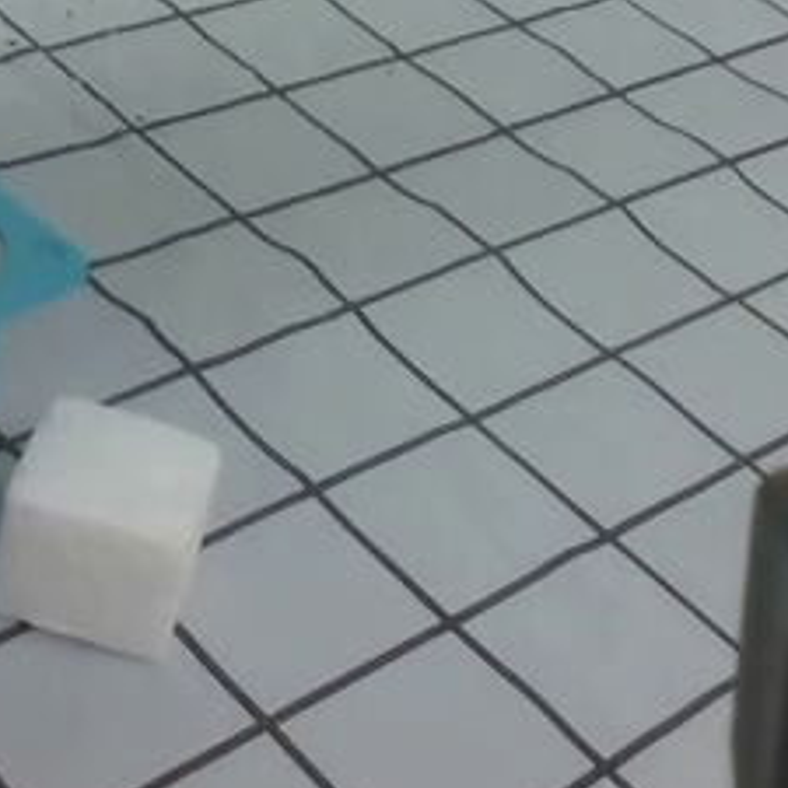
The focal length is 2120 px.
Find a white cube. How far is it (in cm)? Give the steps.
Pixel: (106, 499)
Edge pixels: (69, 636), (134, 414)
Size in the image = √((134 - 69)² + (636 - 414)²) = 231 px
Physical size ≈ 4.2 cm
Depth = focal length × physical size / size in the image = 2120 × 4.2 / 231 = 38.5 cm
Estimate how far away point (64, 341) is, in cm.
47.3
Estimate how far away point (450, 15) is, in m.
0.674
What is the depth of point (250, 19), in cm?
63.8
